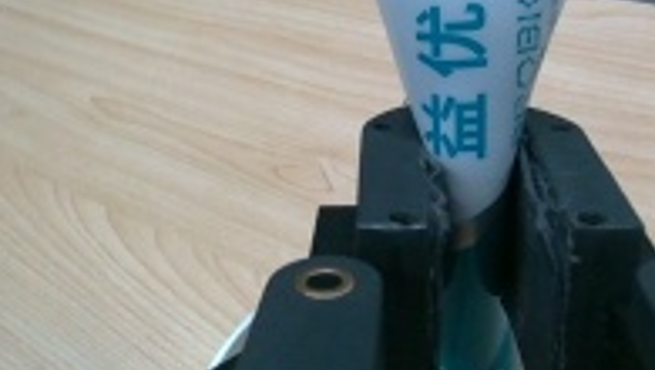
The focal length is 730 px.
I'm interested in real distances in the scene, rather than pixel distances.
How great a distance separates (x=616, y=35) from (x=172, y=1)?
0.263 m

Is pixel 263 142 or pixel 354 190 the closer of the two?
pixel 354 190

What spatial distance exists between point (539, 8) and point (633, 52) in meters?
0.299

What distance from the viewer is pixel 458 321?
0.094 metres

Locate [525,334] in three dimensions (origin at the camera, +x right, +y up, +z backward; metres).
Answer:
(0.024, -0.018, -0.088)

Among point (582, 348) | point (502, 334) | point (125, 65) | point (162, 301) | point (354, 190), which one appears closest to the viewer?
point (582, 348)

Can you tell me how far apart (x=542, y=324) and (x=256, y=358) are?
0.035m

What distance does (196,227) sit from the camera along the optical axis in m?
0.310

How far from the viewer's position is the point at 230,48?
1.325 ft

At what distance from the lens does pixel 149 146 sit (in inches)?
13.87

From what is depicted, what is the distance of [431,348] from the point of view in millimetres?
79

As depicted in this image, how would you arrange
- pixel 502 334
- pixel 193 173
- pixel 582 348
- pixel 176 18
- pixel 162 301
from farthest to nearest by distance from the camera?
pixel 176 18, pixel 193 173, pixel 162 301, pixel 502 334, pixel 582 348

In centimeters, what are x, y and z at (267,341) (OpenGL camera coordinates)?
(-0.5, -1.3, -6.4)

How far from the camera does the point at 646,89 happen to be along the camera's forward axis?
0.322 m

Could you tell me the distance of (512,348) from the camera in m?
0.102

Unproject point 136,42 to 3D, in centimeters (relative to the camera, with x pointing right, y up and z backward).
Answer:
(-10.8, 8.2, -42.4)

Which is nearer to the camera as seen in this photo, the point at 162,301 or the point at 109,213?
the point at 162,301

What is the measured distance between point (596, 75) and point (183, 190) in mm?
197

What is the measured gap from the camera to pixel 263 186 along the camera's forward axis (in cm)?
32.0

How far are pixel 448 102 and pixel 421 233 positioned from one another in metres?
0.016

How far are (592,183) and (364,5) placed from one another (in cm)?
34.9

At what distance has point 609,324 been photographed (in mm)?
75

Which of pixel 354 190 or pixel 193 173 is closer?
pixel 354 190
